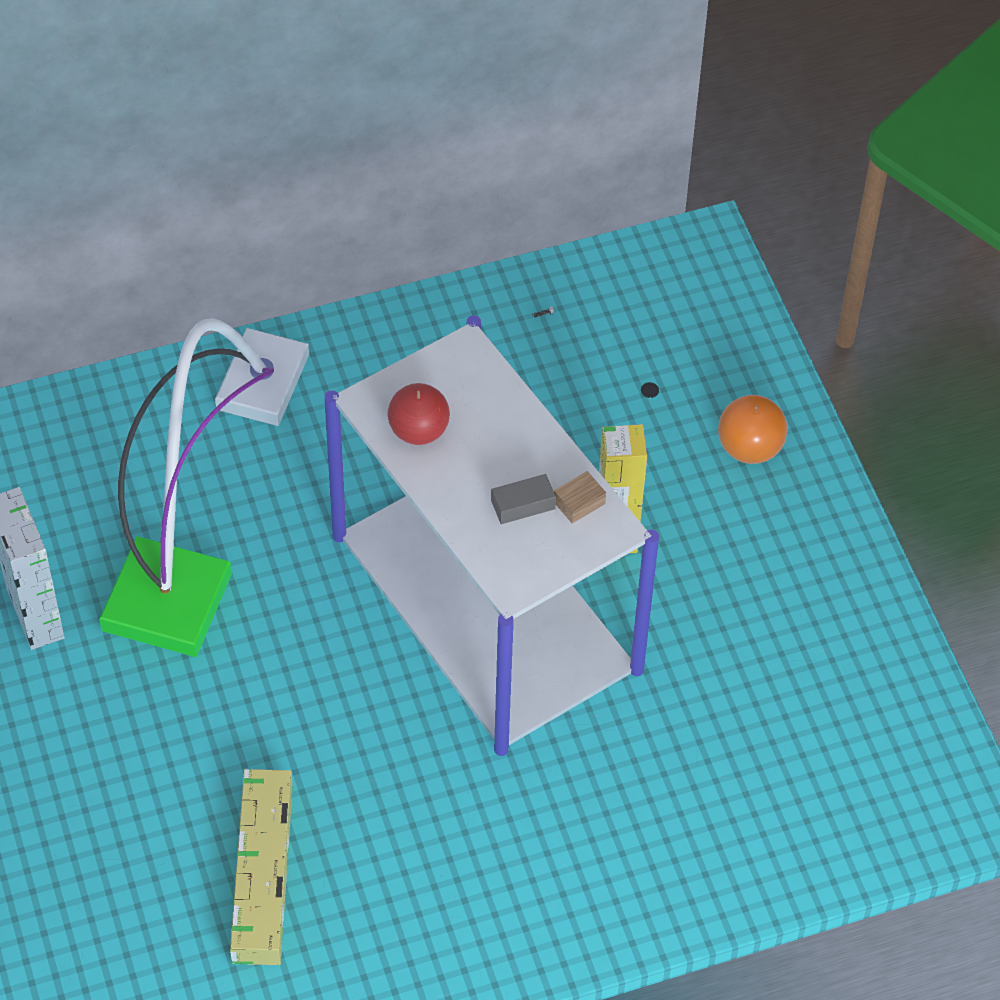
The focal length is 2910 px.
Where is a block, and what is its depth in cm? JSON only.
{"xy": [523, 499], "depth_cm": 293.5}
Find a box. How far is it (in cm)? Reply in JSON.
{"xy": [261, 867], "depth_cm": 298.9}
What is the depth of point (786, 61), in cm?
473.2
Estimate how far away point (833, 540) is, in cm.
326.4
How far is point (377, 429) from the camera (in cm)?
300.8
